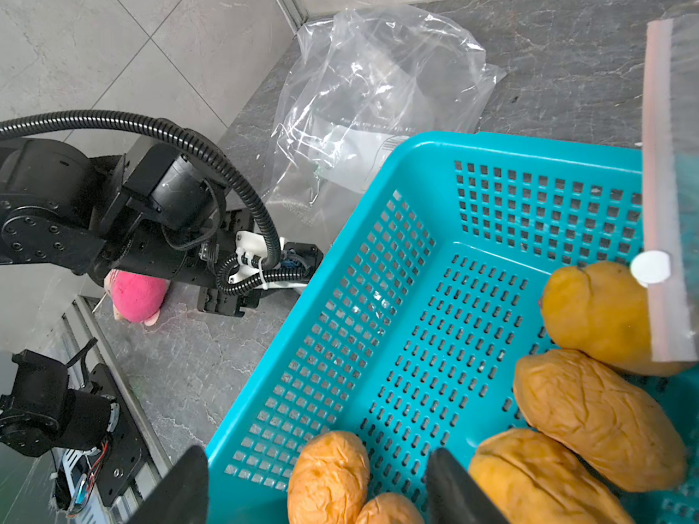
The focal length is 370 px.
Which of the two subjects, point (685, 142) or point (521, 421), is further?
point (521, 421)

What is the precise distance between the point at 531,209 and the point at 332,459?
0.753 ft

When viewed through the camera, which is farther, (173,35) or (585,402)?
(173,35)

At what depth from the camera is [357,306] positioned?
316 millimetres

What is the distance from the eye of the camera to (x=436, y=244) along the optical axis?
1.195ft

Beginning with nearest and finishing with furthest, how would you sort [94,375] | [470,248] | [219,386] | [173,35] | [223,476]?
[223,476] → [470,248] → [219,386] → [94,375] → [173,35]

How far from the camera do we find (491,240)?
33.7 centimetres

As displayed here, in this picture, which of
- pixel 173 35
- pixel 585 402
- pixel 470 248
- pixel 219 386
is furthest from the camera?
pixel 173 35

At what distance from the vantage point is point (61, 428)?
396 millimetres

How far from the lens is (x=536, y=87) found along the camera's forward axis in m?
0.413

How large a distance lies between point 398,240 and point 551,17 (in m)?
0.341

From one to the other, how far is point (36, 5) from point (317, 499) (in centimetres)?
72.8

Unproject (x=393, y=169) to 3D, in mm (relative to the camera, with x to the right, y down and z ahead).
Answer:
(35, -73, 312)

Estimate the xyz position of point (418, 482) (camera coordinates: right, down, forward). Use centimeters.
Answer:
(5.2, 15.7, 29.0)

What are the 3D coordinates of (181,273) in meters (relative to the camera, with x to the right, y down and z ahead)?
(-0.150, 0.010, 0.315)

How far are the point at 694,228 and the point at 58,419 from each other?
1.824ft

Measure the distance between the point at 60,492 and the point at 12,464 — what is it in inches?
6.51

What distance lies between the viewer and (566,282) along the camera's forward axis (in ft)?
0.830

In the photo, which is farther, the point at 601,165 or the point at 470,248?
the point at 470,248

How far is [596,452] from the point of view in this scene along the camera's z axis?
8.37 inches

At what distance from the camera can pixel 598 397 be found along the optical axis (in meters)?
0.219

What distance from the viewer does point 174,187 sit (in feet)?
0.838

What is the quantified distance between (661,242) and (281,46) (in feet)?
2.695
